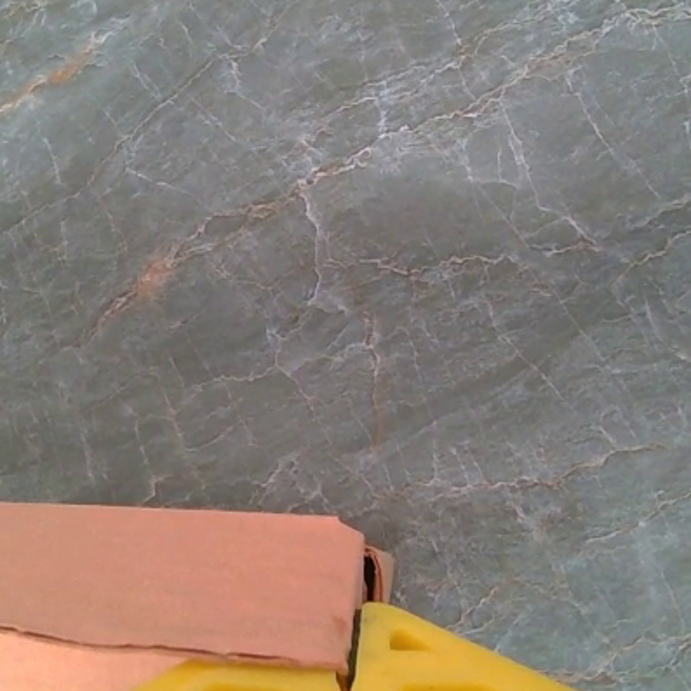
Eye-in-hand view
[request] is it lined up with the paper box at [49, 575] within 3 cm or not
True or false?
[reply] False
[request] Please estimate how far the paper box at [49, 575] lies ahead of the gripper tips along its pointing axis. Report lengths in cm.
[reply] 1.0
